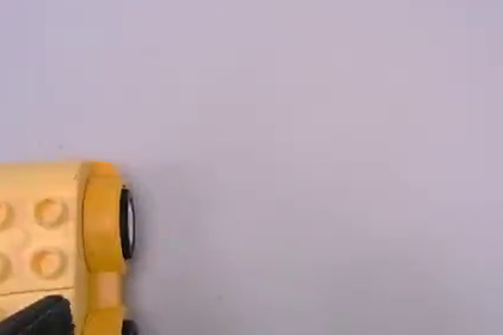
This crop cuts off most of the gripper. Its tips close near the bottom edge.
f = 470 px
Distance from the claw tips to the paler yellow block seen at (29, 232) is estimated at 9.8 centimetres.
